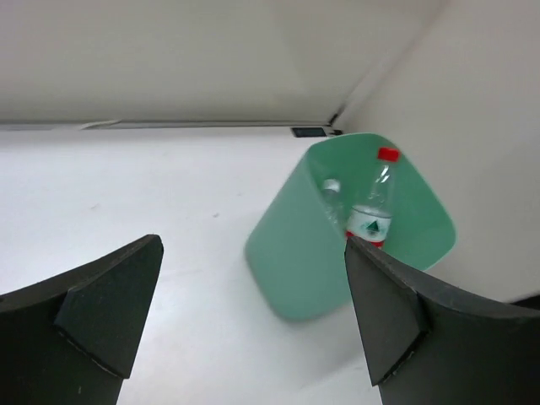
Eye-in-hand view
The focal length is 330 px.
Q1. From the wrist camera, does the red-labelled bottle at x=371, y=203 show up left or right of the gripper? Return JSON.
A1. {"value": "right"}

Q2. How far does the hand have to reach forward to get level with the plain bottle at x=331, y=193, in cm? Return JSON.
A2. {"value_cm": 29.4}

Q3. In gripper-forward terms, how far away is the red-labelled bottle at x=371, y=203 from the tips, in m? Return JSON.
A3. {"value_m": 0.241}

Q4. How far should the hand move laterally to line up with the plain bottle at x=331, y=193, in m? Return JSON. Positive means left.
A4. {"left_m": -0.118}

